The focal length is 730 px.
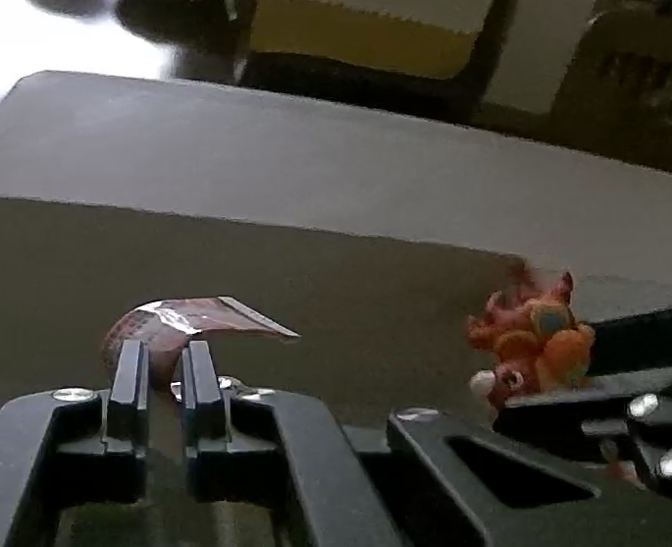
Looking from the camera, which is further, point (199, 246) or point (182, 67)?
point (182, 67)

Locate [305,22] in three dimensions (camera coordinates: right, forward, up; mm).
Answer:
(-68, 1926, 680)

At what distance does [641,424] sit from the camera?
0.497 ft

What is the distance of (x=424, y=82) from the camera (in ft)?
6.974

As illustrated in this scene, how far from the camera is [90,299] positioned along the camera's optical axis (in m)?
0.300

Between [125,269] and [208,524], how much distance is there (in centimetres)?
11.0

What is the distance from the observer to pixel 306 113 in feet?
1.966

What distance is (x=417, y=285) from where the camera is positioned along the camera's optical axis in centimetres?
33.5

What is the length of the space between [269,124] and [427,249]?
286 mm

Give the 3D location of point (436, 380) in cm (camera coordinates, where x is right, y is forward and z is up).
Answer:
(5.3, 37.6, -5.5)

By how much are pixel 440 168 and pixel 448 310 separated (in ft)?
0.901

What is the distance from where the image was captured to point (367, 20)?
6.414 ft

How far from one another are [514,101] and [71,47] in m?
1.436

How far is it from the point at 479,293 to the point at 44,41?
2108 millimetres

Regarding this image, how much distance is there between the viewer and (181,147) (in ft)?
1.680

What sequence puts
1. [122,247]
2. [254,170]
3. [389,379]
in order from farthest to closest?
[254,170] > [389,379] > [122,247]

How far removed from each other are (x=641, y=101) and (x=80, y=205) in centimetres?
286.1

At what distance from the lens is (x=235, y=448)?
0.352 feet

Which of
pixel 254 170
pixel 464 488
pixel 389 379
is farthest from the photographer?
pixel 254 170

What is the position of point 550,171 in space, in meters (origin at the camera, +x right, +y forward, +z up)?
(0.203, 0.661, 0.089)

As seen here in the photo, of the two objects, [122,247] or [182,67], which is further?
[182,67]

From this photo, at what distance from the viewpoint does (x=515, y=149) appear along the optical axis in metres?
0.668

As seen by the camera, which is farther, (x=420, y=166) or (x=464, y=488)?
(x=420, y=166)
